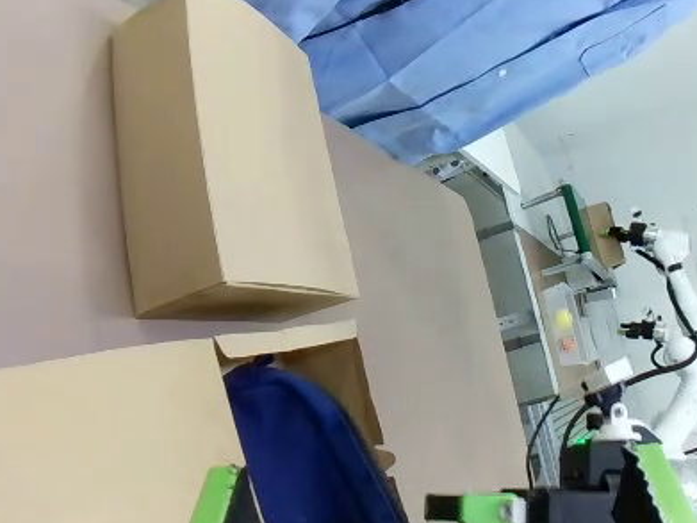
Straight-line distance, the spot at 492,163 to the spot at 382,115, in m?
0.90 meters
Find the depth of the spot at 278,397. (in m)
0.42 meters
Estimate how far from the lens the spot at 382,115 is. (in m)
0.87 meters
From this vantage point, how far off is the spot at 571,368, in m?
2.16 meters
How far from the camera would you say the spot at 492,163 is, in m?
1.70 meters
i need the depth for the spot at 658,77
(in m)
3.07 meters
